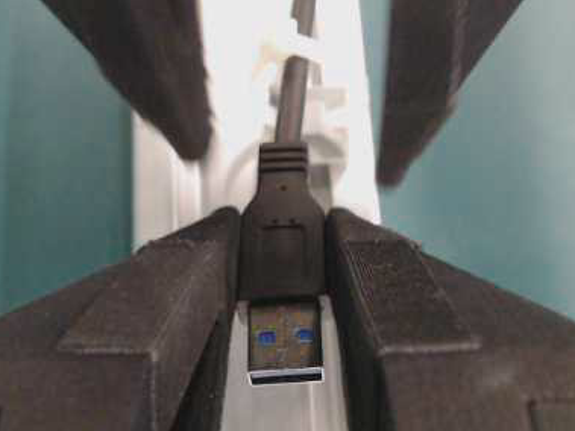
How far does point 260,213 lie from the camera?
16.3 centimetres

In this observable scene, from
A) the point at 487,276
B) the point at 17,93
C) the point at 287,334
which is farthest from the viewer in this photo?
the point at 17,93

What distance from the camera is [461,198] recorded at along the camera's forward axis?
0.254 metres

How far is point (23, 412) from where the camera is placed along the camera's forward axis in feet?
0.257

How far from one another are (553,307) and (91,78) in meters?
0.142

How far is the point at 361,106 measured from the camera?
0.238 metres

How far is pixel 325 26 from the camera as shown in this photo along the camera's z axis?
0.241 meters

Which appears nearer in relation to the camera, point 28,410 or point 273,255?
point 28,410

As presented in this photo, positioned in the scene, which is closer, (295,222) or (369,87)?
(295,222)

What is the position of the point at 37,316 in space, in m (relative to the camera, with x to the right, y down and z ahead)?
(-0.025, 0.010, 0.097)

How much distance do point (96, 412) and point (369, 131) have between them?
6.79 inches

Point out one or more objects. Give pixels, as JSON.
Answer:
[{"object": "USB cable", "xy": [282, 245]}]

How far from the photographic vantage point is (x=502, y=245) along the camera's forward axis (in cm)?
24.8

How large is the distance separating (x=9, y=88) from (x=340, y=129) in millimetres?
105

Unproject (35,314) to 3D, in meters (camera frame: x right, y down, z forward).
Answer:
(-0.025, 0.010, 0.098)

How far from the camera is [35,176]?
0.269 m

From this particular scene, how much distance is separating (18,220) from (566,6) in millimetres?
163

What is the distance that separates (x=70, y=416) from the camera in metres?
0.078
